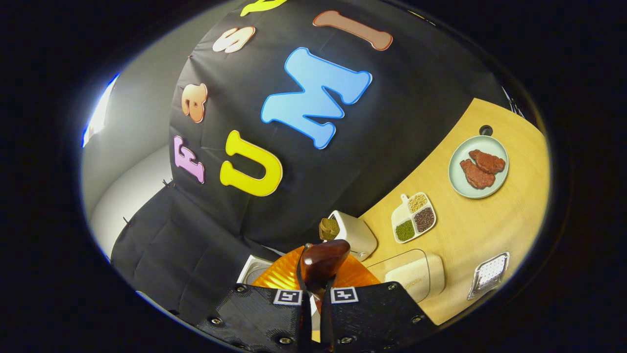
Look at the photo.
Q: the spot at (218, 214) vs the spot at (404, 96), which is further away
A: the spot at (218, 214)
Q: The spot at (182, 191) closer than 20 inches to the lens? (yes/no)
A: no
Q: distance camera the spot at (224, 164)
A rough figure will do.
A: about 26 inches
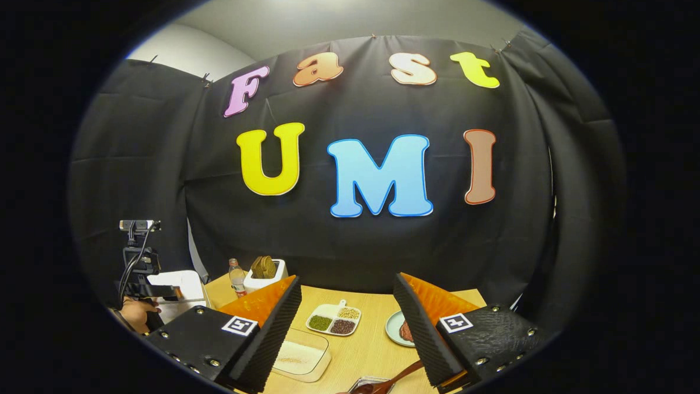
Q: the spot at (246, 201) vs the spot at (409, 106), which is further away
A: the spot at (246, 201)
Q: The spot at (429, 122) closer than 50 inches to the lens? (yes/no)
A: yes
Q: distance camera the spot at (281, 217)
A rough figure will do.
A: about 26 inches
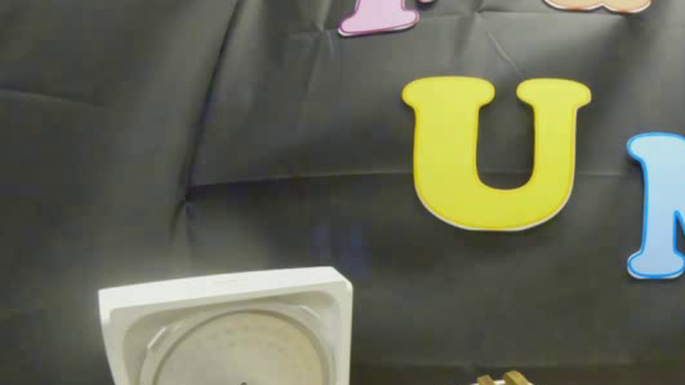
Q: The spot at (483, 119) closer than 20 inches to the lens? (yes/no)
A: no
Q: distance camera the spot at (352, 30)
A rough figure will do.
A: about 36 inches
